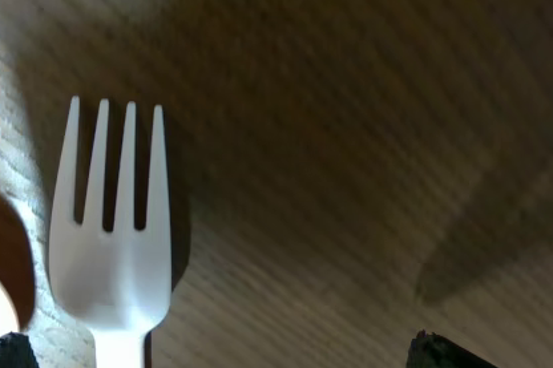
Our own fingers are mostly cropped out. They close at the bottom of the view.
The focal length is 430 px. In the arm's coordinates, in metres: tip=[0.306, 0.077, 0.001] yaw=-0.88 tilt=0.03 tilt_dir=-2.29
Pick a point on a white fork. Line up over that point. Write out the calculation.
White fork: pixel (109, 266)
Going straight down, the gripper lands at: (214, 314)
Offset right in the image ≈ -0.021 m
Offset up in the image ≈ 0.021 m
Image right, in the arm's axes = (cos(yaw), sin(yaw)) = (cos(-0.88), sin(-0.88)) = (0.637, -0.771)
Image up, in the arm's axes = (-sin(yaw), cos(yaw)) = (0.771, 0.637)
Move = offset right × image right + offset up × image up = -0.021 × (0.637, -0.771) + 0.021 × (0.771, 0.637) = (0.003, 0.030) m
New position = tip + move = (0.306, 0.077) + (0.003, 0.030) = (0.309, 0.107) m
Distance to move = √(0.003² + 0.030²) = 0.030 m
Lined up before moving (within 0.02 m)? 0.030 ≥ 0.02, so no
